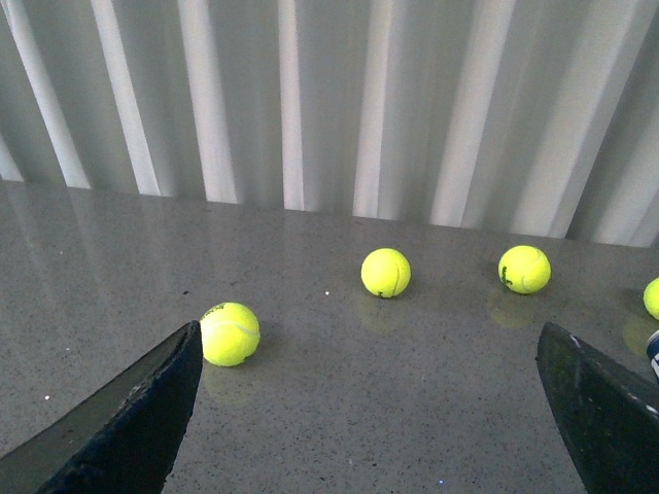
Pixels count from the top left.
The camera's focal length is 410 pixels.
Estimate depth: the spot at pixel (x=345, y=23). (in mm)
613 millimetres
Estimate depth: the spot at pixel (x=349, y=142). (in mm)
712 millimetres
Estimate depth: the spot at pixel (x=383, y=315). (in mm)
537 millimetres
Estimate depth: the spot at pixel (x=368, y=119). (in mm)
674 millimetres
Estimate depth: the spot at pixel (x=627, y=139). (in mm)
650 millimetres
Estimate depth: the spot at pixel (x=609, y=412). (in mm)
77 millimetres
